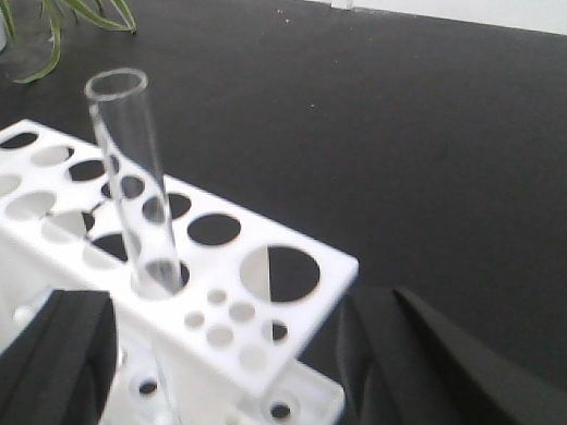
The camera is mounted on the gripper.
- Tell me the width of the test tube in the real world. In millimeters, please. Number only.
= 17
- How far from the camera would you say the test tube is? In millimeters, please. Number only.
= 167
